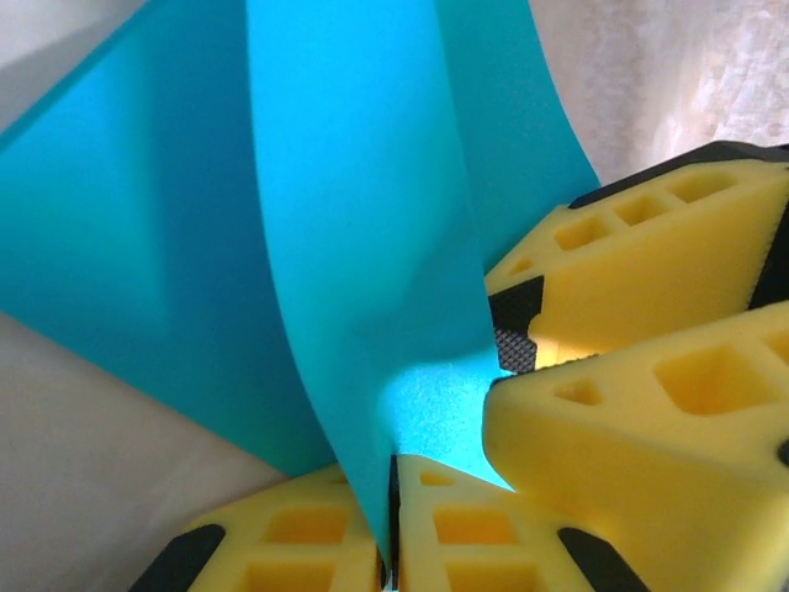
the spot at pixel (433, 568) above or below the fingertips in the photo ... below
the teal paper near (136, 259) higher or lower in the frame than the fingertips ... higher
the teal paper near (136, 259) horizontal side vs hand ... left
